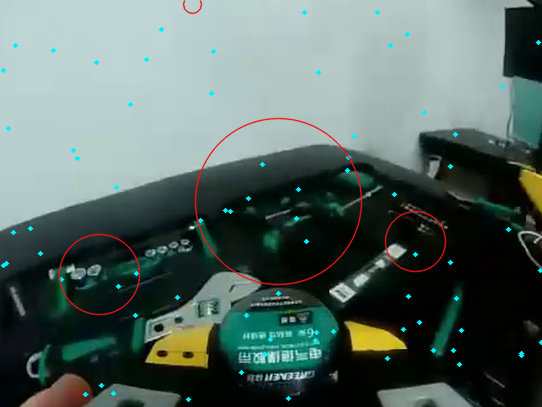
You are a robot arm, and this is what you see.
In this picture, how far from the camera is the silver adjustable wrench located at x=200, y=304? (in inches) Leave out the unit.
7.0
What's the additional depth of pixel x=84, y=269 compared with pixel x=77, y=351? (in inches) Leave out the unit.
3.0
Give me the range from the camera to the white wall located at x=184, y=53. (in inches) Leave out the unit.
16.8
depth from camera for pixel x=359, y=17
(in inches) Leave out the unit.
24.3
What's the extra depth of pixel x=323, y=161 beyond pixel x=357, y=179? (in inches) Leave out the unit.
6.5
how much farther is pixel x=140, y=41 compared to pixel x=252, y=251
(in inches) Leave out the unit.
5.0
